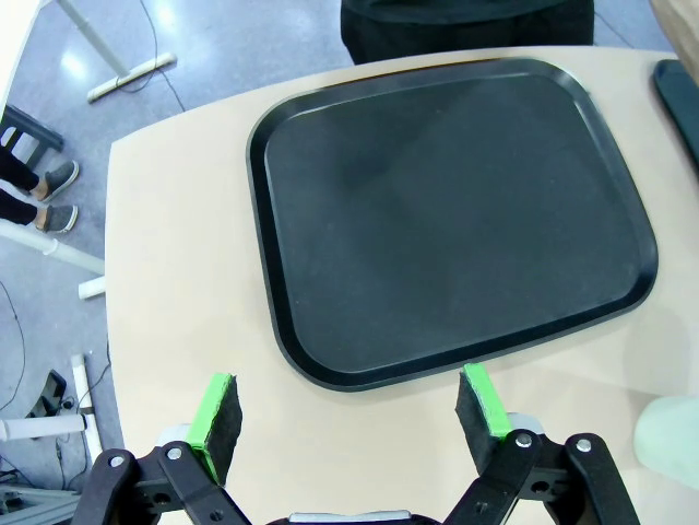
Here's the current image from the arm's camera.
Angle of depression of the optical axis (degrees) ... 75
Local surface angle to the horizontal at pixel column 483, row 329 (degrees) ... 0
